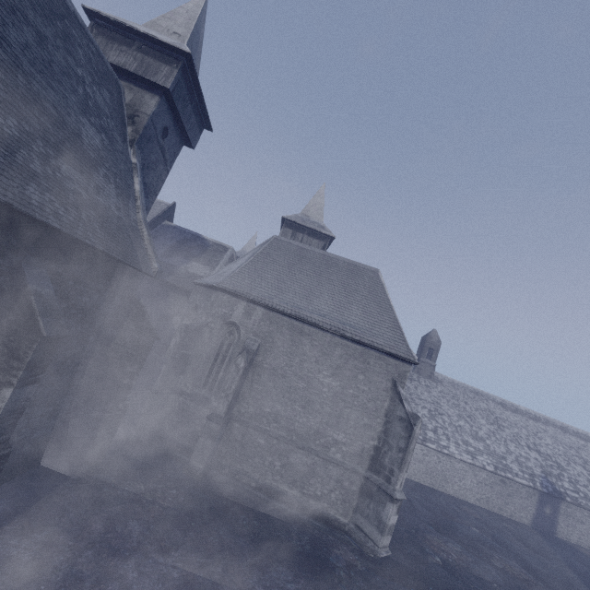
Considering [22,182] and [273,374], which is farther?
[273,374]

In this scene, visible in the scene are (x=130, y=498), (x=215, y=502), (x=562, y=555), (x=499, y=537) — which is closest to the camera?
(x=130, y=498)

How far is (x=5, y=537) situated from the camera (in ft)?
22.1

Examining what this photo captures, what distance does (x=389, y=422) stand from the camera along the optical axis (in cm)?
1266

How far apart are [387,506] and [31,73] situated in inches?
661

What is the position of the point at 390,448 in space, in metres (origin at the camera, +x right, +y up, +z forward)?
(3.94, -6.35, 12.20)

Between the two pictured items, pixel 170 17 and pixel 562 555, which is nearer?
pixel 170 17

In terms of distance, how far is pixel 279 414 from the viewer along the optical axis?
13375 millimetres

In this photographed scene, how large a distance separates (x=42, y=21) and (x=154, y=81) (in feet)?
14.7

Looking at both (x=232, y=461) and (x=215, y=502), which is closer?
(x=215, y=502)

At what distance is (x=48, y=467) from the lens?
370 inches

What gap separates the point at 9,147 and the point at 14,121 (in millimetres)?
844

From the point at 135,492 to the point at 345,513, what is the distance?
8.16m

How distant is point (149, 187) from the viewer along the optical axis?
1342 cm

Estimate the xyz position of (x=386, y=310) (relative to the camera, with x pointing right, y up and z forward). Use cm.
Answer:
(475, -79, 1528)

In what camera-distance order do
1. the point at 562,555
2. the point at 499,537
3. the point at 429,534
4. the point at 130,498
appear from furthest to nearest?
the point at 562,555 > the point at 499,537 > the point at 429,534 > the point at 130,498

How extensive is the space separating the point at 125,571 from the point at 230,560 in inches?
114

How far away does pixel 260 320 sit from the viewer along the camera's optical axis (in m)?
14.4

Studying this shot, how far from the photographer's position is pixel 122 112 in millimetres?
11141

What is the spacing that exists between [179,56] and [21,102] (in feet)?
25.4

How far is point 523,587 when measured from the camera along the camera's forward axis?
531 inches

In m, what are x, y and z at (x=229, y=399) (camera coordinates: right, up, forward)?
(-2.81, -4.46, 12.58)

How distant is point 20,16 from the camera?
648 cm
